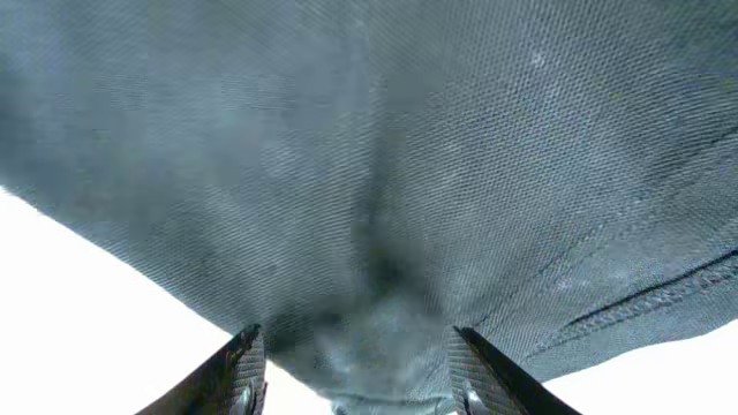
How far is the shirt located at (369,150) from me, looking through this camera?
3.2 inches
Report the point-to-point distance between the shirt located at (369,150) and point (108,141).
2.4 inches
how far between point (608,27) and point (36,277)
6.5 inches
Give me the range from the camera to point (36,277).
4.6 inches
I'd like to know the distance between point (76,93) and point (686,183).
5.2 inches
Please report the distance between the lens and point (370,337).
4.1 inches
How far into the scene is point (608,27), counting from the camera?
2.5 inches
